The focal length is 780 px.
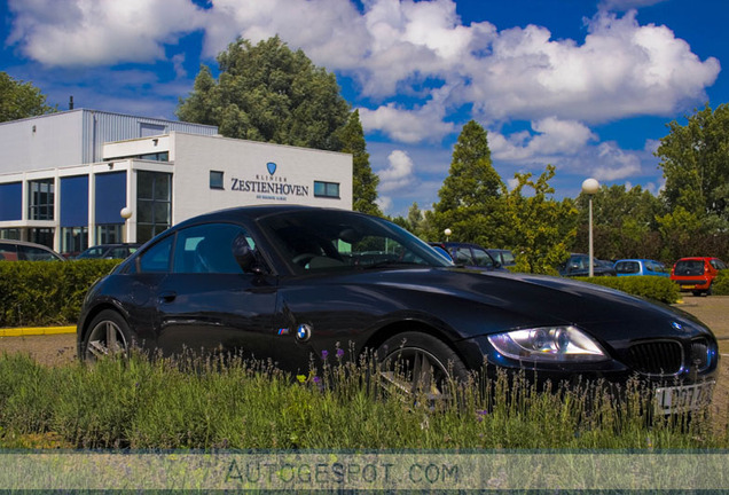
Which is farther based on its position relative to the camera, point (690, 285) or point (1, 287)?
point (690, 285)

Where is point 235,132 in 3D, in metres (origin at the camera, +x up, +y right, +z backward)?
(10.90, -12.20, -73.69)

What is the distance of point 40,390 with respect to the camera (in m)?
4.91

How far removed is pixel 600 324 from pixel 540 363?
422 mm

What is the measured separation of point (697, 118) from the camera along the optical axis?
230 feet

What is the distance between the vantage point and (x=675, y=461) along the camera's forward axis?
3.17 m

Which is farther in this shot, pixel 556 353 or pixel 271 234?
pixel 271 234

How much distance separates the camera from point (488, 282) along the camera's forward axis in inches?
173

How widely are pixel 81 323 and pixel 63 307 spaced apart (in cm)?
769

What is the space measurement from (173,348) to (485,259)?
2597 centimetres

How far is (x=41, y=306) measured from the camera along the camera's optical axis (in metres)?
13.3

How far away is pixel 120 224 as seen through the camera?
154ft

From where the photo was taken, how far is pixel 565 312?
3.97 m

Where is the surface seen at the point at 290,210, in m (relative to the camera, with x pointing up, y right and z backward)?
(0.27, -0.53, -5.58)

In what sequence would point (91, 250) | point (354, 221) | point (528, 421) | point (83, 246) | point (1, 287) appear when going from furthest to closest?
point (83, 246), point (91, 250), point (1, 287), point (354, 221), point (528, 421)

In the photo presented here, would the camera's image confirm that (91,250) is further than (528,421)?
Yes

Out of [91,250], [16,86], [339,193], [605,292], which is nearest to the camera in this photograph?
[605,292]

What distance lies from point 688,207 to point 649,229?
6732mm

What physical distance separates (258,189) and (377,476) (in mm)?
49859

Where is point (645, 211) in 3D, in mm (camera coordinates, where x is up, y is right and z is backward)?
(3485, 27162, -75188)

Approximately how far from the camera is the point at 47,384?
16.6 ft

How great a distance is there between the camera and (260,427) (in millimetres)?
3729

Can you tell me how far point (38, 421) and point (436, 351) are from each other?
7.78ft
